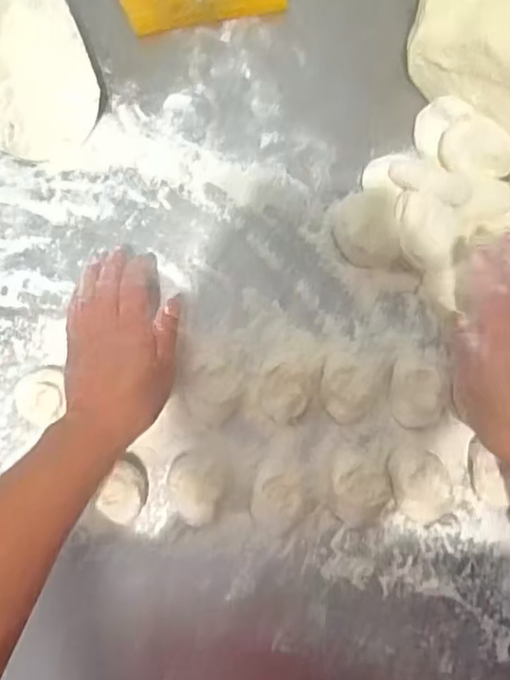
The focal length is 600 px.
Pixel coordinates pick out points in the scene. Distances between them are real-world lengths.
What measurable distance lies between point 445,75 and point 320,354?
0.266m

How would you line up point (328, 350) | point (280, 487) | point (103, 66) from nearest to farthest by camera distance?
point (280, 487), point (328, 350), point (103, 66)

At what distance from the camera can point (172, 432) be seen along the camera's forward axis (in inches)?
19.37

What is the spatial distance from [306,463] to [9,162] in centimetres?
38.0

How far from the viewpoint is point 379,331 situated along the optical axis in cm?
51.4

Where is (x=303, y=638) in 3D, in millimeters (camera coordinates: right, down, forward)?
(37, 229, 464)

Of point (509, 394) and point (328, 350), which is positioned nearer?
point (509, 394)

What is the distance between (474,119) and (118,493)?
41.7 centimetres

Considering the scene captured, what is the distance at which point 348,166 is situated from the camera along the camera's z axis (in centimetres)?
53.9

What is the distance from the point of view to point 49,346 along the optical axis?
503 millimetres

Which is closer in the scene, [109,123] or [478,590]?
[478,590]

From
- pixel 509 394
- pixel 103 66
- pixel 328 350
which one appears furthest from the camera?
pixel 103 66

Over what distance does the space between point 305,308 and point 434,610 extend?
0.259m

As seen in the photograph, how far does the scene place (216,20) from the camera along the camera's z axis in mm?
564

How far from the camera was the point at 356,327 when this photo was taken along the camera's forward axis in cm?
51.4

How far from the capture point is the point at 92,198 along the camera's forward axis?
0.529 meters

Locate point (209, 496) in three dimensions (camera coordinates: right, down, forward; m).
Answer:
(-0.034, 0.119, 0.454)

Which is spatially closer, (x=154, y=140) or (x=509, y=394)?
(x=509, y=394)

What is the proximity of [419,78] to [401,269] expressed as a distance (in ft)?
0.581

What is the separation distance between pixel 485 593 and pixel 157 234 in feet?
1.298

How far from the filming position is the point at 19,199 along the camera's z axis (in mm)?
534

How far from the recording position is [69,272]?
0.514 m

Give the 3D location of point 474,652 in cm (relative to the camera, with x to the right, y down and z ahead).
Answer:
(16.7, 23.8, 46.4)
